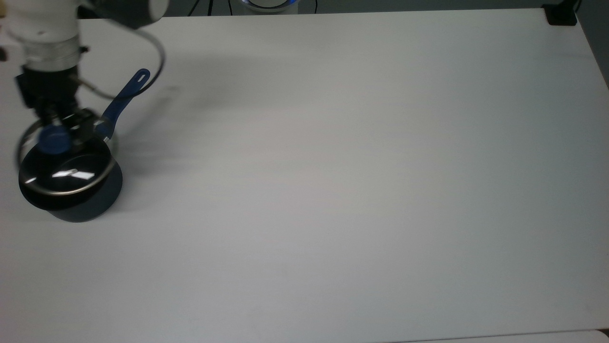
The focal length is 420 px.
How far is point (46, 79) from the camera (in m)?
0.595
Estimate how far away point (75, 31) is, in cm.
57.7
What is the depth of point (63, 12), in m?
0.538
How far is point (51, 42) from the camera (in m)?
0.552
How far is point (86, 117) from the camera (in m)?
0.650
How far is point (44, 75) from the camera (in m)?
0.592
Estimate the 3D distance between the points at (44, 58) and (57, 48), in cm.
2.3
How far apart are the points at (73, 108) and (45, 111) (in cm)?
9.5
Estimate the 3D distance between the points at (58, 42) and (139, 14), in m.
0.110
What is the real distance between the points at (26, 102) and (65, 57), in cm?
17.2
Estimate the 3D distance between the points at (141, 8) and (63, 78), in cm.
15.4
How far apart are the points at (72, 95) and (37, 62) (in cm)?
7.8
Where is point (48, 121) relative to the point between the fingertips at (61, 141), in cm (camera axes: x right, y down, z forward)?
-1.6, -3.2, -1.0
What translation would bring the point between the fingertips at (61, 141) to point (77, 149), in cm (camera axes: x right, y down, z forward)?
3.8, 1.6, -1.9
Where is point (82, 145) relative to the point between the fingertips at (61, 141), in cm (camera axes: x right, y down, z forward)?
4.3, 0.8, -1.6
